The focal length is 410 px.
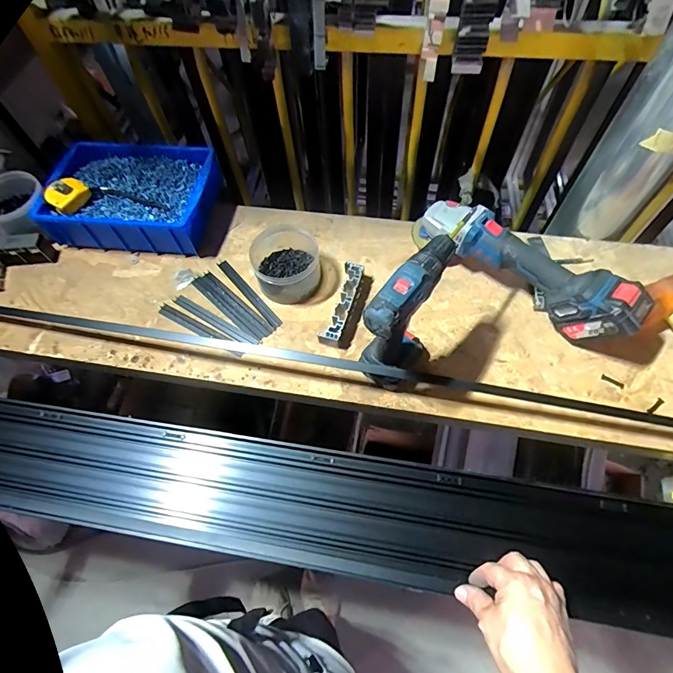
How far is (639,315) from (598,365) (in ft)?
0.361

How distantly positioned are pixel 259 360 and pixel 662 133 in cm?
67.1

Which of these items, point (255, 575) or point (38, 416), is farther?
point (255, 575)

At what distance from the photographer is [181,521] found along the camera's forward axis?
1.842ft

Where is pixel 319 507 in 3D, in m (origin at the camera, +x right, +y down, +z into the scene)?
(-0.023, 0.233, 0.564)

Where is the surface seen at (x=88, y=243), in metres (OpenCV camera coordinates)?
(-0.465, -0.174, 0.777)

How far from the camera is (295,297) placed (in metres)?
0.723

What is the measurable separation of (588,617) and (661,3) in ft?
2.665

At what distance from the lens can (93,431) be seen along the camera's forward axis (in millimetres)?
620

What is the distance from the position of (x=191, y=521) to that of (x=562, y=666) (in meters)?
0.445

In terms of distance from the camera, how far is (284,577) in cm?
131.3

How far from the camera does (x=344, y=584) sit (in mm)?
1283

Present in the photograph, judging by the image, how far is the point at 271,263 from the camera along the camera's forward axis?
2.455ft

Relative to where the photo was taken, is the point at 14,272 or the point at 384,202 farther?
the point at 384,202

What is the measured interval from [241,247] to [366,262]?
238 mm

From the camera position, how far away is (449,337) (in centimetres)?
68.5

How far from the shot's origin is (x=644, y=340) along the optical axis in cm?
66.9

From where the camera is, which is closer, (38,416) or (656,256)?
(38,416)

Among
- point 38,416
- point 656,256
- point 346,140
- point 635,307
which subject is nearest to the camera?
point 635,307

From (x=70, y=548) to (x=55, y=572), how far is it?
7.4cm

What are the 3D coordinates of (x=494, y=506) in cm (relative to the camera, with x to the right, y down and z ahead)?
(21.1, 22.8, 55.4)

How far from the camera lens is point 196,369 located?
67.4 cm

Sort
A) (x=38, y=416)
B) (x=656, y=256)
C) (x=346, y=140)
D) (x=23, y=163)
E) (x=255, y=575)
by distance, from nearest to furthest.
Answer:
(x=38, y=416) → (x=656, y=256) → (x=23, y=163) → (x=346, y=140) → (x=255, y=575)
